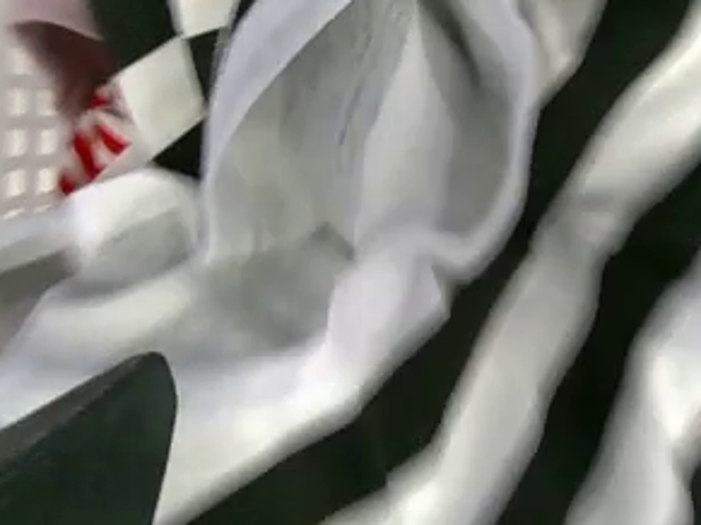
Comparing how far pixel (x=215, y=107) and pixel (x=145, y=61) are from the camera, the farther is pixel (x=145, y=61).
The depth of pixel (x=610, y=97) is 18.9 centimeters.
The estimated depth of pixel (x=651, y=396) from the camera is 18.3 centimeters.
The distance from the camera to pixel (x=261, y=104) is 18.7 centimeters.
